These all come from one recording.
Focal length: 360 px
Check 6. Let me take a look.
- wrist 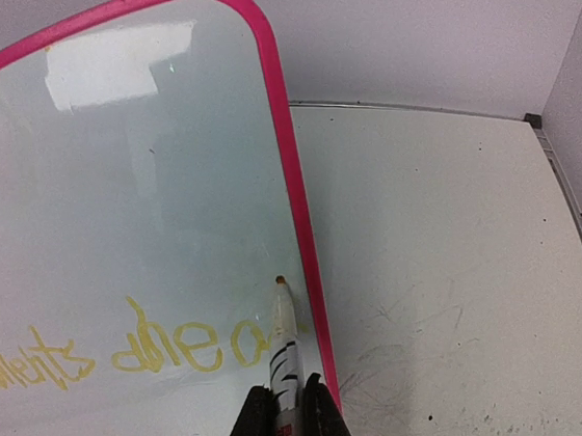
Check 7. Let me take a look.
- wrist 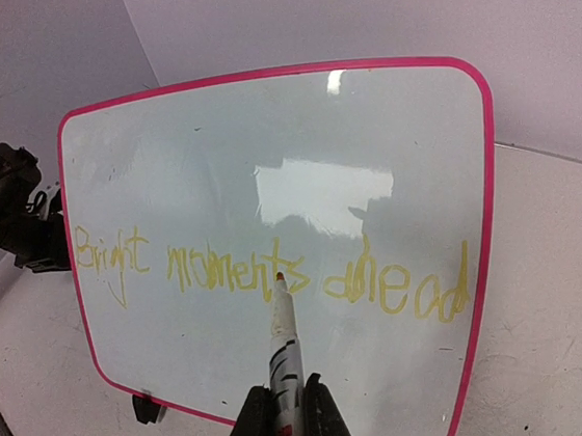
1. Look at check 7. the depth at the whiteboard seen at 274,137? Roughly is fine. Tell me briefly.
Its depth is about 0.22 metres.
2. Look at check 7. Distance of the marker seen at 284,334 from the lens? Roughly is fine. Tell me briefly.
The depth is 0.11 metres.
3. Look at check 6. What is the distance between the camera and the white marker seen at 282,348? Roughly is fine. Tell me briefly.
It's about 0.11 metres away.
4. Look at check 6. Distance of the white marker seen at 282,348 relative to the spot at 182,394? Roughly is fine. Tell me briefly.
Roughly 0.10 metres.
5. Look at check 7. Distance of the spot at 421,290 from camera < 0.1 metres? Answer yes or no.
no
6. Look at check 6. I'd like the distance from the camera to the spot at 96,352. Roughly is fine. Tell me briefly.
Looks like 0.15 metres.
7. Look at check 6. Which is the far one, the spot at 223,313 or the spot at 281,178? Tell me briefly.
The spot at 223,313 is the more distant one.
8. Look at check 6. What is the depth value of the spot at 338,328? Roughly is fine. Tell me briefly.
It's roughly 0.30 metres from the lens.
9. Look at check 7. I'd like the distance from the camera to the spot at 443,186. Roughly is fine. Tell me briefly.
Maybe 0.19 metres.
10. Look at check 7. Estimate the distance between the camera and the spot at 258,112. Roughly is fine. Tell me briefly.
0.22 metres.
